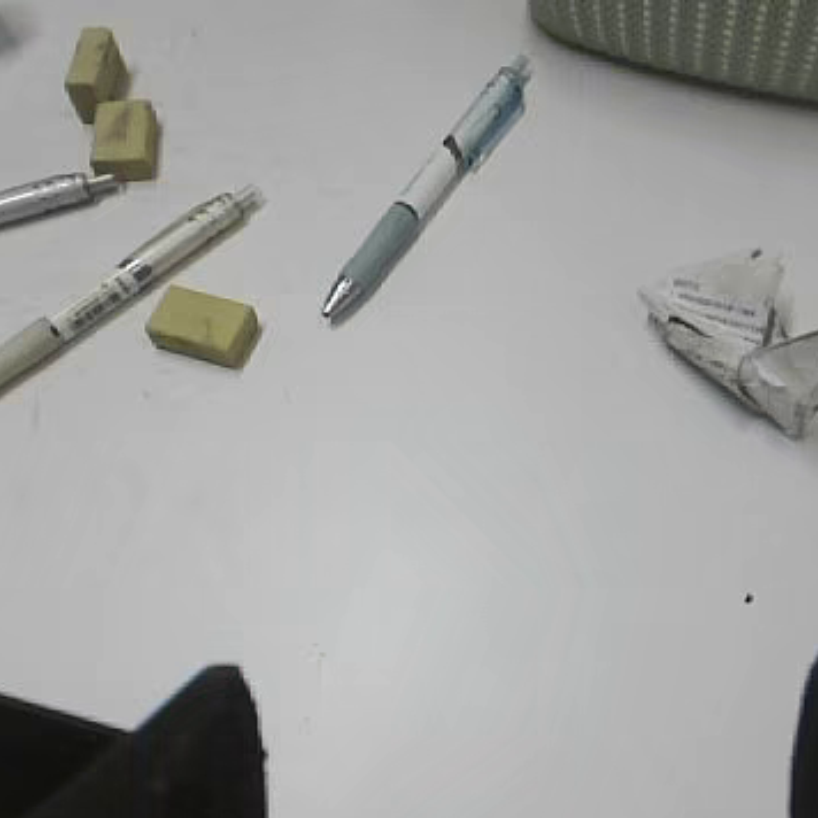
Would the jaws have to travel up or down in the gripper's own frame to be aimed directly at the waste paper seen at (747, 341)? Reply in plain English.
For pointing at the waste paper seen at (747, 341), the required vertical shift in the tool frame is down.

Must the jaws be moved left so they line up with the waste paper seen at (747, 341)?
No.

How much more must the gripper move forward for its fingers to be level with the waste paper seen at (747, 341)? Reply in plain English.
To be level with the waste paper seen at (747, 341), the gripper must still advance 26.9 centimeters.

